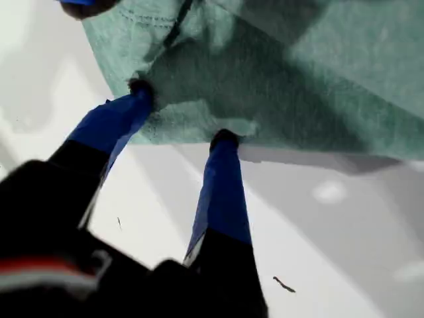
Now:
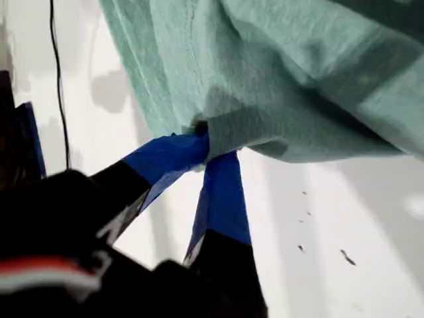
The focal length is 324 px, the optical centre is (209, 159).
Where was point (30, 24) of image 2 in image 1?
out of view
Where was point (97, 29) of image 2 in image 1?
out of view
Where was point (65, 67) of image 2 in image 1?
out of view
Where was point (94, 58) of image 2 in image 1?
out of view
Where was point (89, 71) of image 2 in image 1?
out of view
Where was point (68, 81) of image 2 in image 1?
out of view
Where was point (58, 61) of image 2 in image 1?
out of view
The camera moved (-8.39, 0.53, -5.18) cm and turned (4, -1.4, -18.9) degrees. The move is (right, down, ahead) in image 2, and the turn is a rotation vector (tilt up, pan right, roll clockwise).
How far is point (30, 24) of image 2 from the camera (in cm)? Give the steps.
Match in image 1: out of view, so can't triangulate
Depth by eye ≈ 36.6 cm
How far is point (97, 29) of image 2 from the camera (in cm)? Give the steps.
Match in image 1: out of view, so can't triangulate
Depth by eye ≈ 28.2 cm
